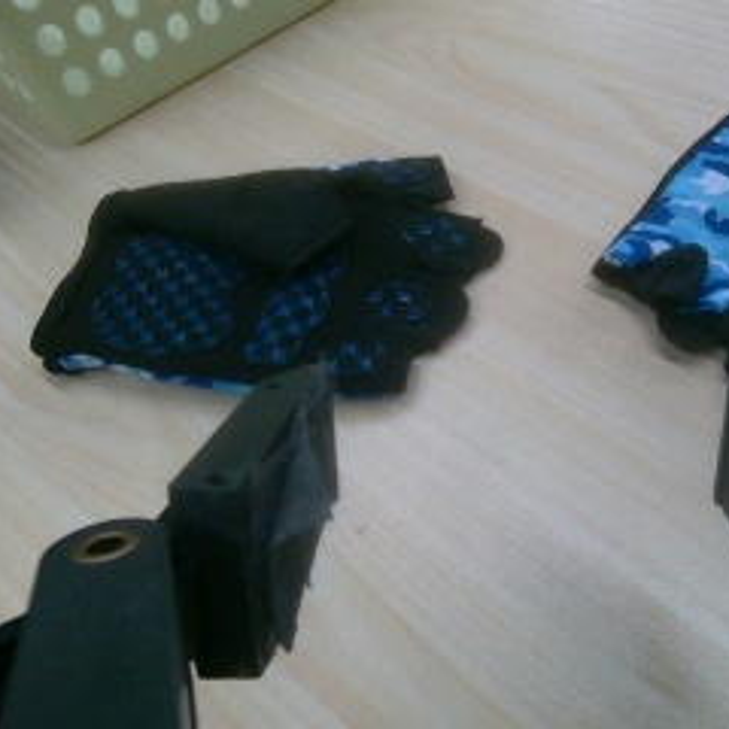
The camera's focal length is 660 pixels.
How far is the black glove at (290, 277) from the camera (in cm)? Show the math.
Physical size ≈ 12.0 cm
Edges: (65, 277), (475, 277)
Size in pixels = 475 - 65 = 410 px
Depth = focal length * physical size / size in pixels = 660 * 12.0 / 410 = 19.3 cm
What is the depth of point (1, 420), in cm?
18.0
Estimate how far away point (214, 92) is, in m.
0.27
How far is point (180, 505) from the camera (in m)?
0.07
